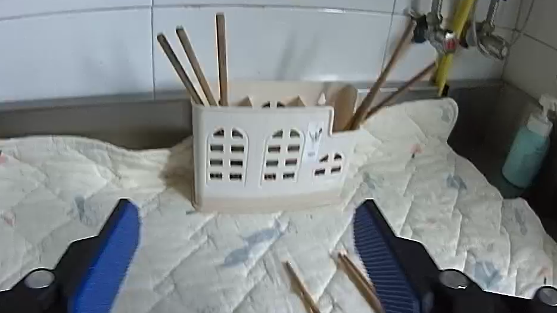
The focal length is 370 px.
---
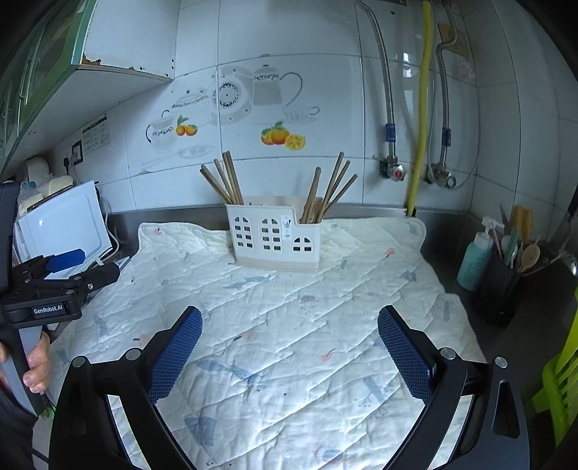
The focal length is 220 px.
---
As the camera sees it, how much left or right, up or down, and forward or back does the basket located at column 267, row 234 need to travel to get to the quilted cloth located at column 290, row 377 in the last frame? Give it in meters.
0.042 m to the right, then 0.190 m down, then 0.192 m back
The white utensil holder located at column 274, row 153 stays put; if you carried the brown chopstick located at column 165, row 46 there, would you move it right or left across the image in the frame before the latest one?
right
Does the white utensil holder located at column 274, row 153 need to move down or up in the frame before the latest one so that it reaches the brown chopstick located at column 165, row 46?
up
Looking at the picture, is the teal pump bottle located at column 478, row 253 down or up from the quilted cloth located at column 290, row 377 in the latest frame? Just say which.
up
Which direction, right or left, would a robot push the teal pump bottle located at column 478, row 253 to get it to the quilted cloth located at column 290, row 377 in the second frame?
left
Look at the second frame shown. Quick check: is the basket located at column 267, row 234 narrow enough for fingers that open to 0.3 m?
yes
